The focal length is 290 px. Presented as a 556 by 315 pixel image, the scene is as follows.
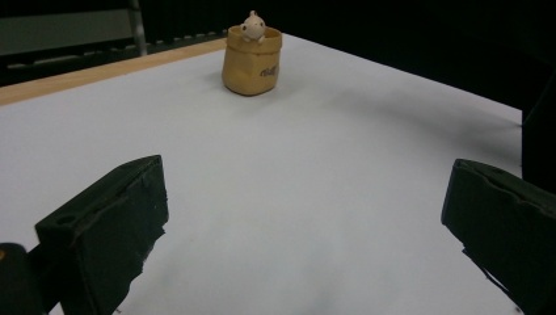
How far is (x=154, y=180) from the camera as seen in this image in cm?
8.3

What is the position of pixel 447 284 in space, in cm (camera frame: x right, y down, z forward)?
(12.4, 9.2, 20.6)

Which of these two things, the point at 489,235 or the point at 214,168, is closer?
the point at 489,235

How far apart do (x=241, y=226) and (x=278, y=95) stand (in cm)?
24.1

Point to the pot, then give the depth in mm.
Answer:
(253, 59), 373 mm

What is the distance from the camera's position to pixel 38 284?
0.053 meters

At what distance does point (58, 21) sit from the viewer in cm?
137.8

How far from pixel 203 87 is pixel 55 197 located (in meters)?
0.237

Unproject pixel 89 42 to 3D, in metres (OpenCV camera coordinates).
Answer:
(-1.020, -0.624, 1.529)

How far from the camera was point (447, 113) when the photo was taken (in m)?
0.434

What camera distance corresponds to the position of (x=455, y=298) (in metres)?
0.198

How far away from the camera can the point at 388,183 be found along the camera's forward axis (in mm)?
288

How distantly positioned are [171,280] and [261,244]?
6.6 cm

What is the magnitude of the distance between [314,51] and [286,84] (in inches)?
7.44

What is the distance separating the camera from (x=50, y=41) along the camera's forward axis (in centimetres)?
139.7

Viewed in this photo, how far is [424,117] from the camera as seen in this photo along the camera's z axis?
0.414 meters

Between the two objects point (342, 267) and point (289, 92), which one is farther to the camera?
point (289, 92)

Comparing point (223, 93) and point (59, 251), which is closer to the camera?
point (59, 251)
